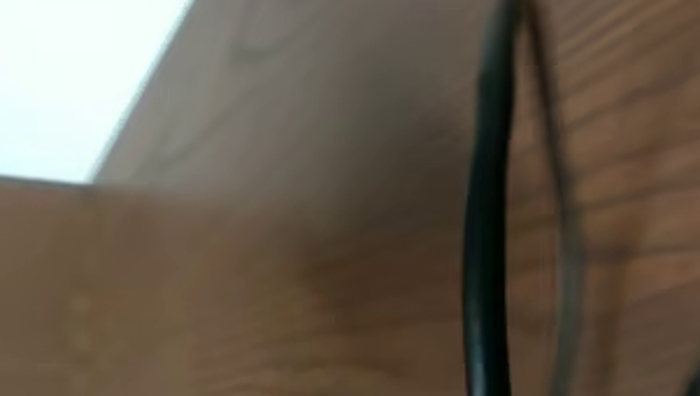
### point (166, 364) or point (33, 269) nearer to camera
point (166, 364)

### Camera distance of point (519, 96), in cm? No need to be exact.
27cm

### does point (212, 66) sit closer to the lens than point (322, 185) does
no

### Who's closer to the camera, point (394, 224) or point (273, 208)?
point (394, 224)

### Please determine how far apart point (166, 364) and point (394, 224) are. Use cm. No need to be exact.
36cm

